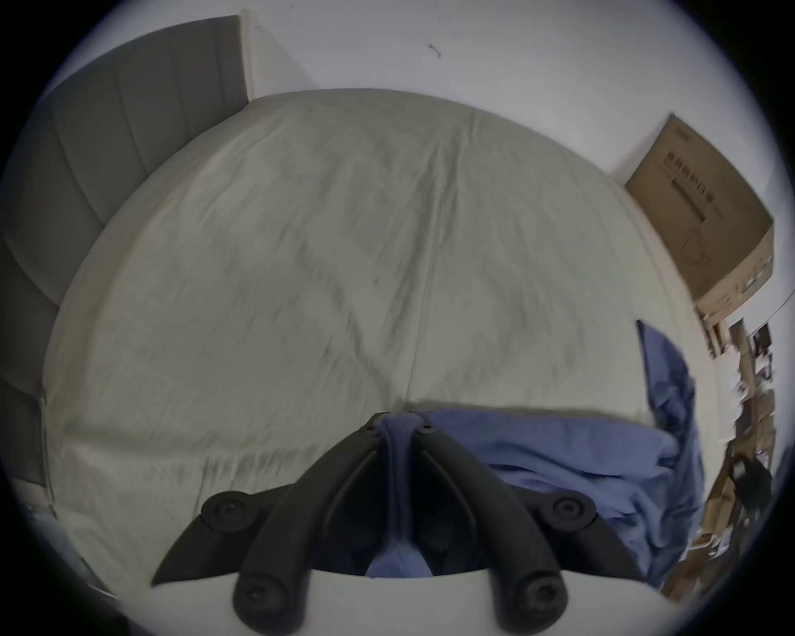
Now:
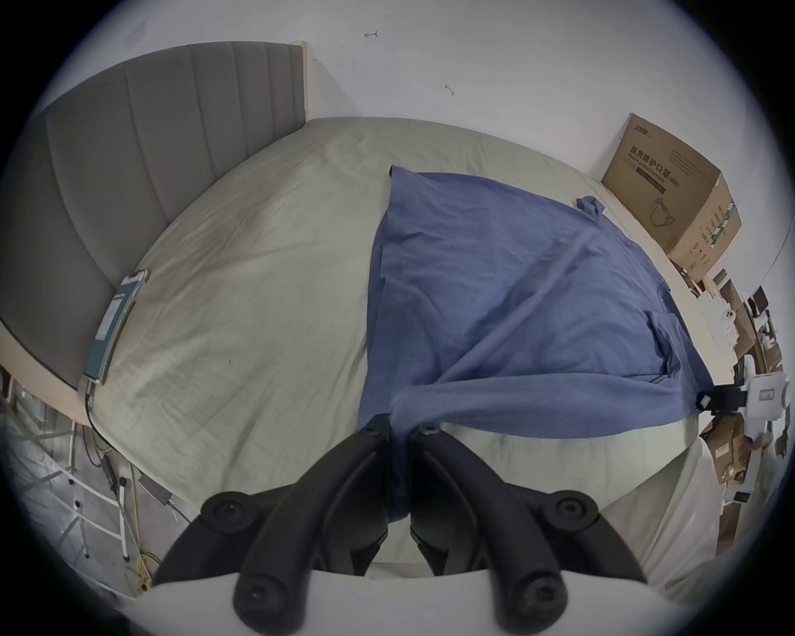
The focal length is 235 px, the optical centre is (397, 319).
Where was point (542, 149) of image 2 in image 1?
[558, 139]
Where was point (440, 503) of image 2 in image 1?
on the gripper
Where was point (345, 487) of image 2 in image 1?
on the gripper
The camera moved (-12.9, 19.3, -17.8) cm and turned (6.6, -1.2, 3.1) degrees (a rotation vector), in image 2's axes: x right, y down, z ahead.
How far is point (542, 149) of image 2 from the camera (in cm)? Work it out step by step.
Same point in image 1: (558, 139)
Lens distortion: too large to triangulate
Estimated depth ~ 78.6 cm
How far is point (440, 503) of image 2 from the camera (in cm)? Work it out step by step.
Same point in image 1: it moves with the camera, so can't triangulate
Estimated depth ~ 6.3 cm
